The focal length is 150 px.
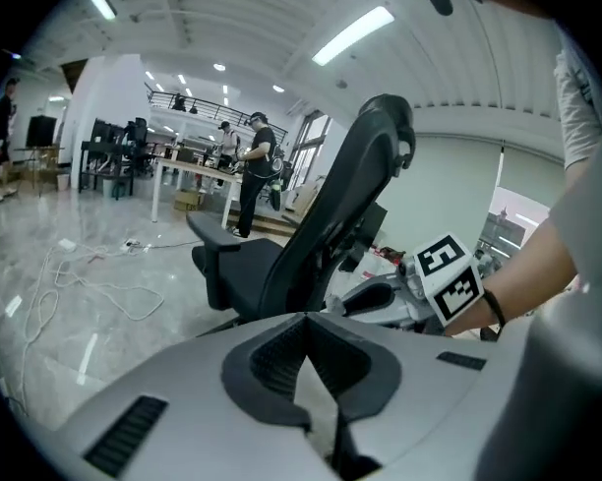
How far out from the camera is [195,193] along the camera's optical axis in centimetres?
206.8

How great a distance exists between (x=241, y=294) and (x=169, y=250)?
120.5 cm

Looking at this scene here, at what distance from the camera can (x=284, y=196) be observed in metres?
4.038

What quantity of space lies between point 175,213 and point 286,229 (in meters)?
1.831

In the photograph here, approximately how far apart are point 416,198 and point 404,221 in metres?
0.414

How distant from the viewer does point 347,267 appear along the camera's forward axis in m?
2.236

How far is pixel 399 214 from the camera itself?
210.1 centimetres

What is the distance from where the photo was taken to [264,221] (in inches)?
103.14

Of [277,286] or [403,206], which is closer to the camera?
[277,286]

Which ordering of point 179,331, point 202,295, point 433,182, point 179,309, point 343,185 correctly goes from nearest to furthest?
point 343,185 < point 179,331 < point 179,309 < point 202,295 < point 433,182

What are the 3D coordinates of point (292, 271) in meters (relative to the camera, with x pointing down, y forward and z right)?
(0.080, 0.372, -0.021)

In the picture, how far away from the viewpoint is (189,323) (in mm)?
652

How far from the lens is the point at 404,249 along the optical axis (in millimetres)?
1983

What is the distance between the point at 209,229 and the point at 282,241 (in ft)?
6.476

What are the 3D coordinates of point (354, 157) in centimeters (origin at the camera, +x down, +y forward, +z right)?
(-15.3, 24.4, 9.8)

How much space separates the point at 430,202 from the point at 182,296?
9.671ft

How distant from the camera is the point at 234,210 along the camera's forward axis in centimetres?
238.7

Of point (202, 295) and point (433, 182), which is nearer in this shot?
point (202, 295)

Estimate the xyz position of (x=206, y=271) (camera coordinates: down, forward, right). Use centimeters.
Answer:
(9.8, 41.7, -29.8)

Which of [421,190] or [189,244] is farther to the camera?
[421,190]

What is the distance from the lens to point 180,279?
89.1cm

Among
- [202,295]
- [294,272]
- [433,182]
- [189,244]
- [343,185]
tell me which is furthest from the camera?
[433,182]

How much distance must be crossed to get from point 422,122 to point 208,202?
3.787 meters
